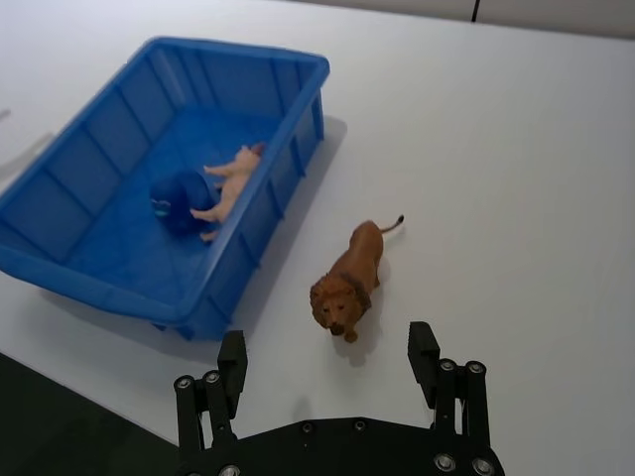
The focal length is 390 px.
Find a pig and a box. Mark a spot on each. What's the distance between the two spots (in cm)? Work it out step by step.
Pig: pixel (229, 178), depth ≈ 31.0 cm
Box: pixel (237, 55), depth ≈ 33.5 cm
Difference in the image plane ≈ 11.1 cm
Depth difference = 33.5 − 31.0 = 2.5 cm
Distance = √(difference in the image plane² + depth difference²) = √(11.1² + 2.5²) = 11.4 cm
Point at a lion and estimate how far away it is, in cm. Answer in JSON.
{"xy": [348, 277], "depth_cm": 22.1}
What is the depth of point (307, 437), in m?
0.108
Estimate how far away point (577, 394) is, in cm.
23.1
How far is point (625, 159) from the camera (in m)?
0.314
